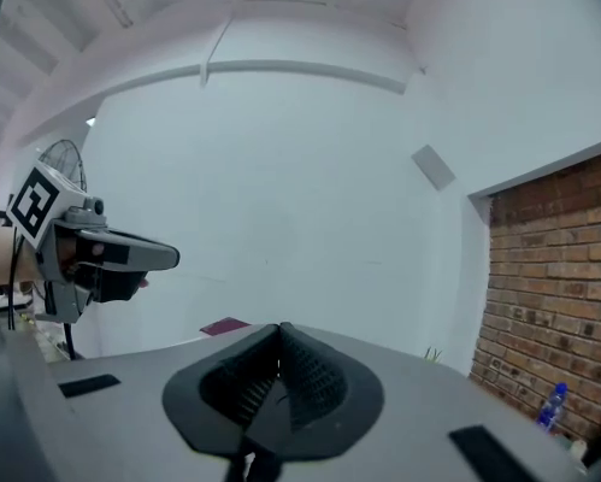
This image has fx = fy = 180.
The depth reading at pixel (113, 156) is 81 cm.
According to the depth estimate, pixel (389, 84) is 97 cm from the camera.
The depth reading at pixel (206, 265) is 84 cm.
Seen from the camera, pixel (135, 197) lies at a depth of 82 cm.
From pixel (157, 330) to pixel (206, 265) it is 51 cm.
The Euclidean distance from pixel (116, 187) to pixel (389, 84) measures 200 cm.
